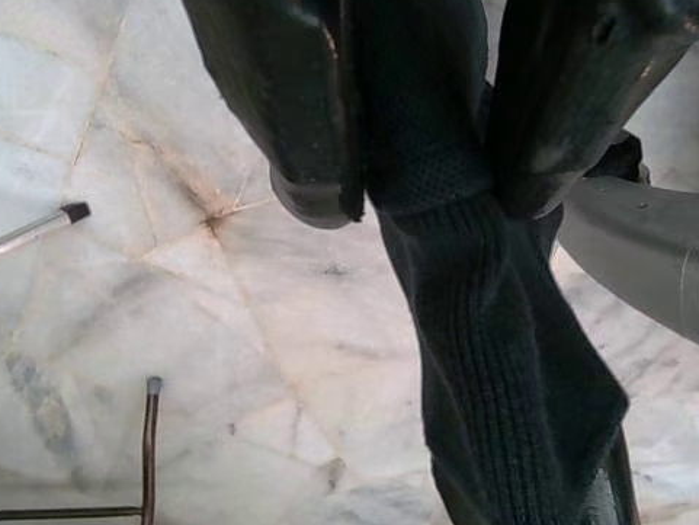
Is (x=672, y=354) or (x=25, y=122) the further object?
(x=672, y=354)

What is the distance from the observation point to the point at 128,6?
766 mm

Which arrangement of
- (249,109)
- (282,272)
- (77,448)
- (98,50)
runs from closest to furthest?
(249,109) < (98,50) < (282,272) < (77,448)

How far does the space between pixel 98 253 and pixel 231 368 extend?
12.06 inches

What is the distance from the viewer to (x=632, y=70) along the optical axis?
0.062m

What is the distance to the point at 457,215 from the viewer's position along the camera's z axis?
8.2 cm

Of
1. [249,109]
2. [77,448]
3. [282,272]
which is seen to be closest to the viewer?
[249,109]

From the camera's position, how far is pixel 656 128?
868 mm

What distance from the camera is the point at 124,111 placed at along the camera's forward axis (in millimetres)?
832

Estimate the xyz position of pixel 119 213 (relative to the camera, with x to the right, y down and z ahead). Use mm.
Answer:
(-352, -76, 906)

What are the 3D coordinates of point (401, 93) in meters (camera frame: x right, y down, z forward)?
(0.007, -0.023, 0.080)

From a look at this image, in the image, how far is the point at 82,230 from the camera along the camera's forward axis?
92.1cm

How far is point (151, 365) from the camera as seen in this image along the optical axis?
105.6 cm

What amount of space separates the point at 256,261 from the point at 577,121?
0.897 meters

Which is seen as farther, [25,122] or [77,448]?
[77,448]

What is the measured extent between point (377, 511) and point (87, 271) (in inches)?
31.52

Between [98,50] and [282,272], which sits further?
[282,272]

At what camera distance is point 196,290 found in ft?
3.205

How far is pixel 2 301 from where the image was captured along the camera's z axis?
978 mm

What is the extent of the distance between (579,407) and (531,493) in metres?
0.015

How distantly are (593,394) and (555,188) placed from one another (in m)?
0.033

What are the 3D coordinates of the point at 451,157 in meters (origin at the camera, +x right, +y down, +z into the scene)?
(0.014, -0.015, 0.081)

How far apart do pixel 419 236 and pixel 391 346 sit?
3.202 ft
